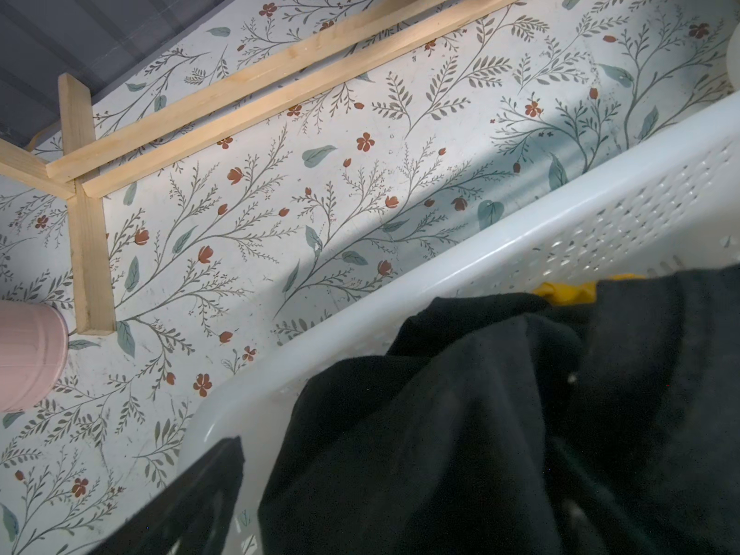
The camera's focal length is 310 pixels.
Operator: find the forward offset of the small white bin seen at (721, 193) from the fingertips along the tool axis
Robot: 4.4 in
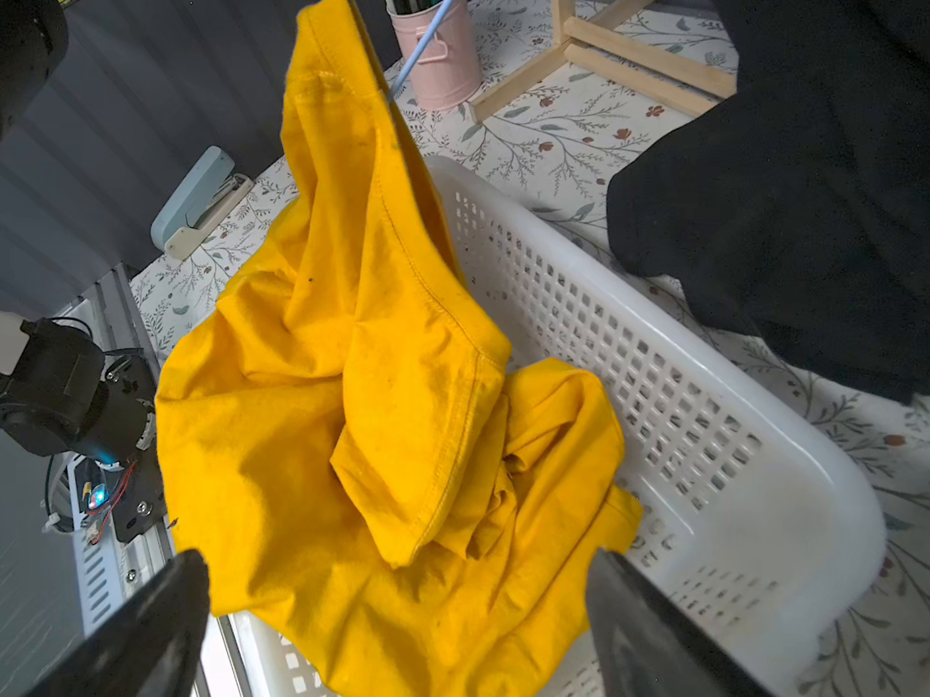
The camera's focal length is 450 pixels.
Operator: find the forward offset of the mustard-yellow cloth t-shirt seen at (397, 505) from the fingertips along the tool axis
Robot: 4.8 in
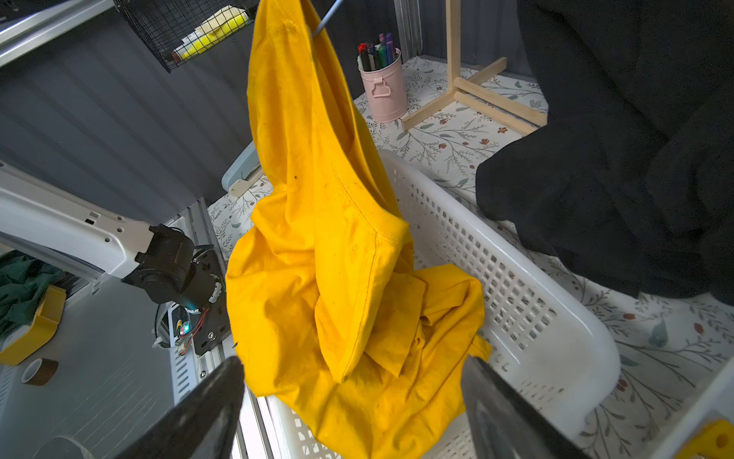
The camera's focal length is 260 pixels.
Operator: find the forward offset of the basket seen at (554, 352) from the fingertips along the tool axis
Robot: 3.7 in
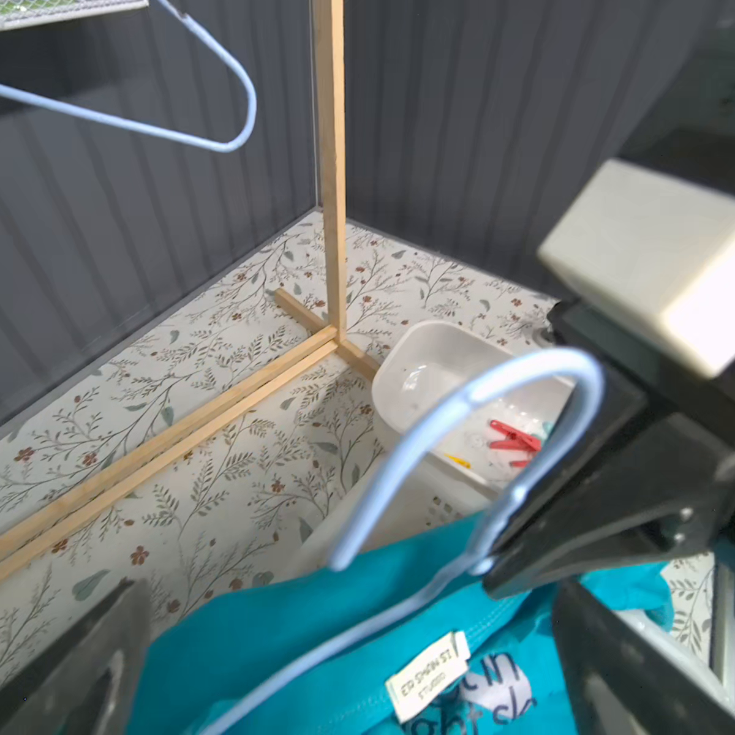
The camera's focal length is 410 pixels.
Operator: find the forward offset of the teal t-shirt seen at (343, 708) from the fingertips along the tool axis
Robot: 1.3 in
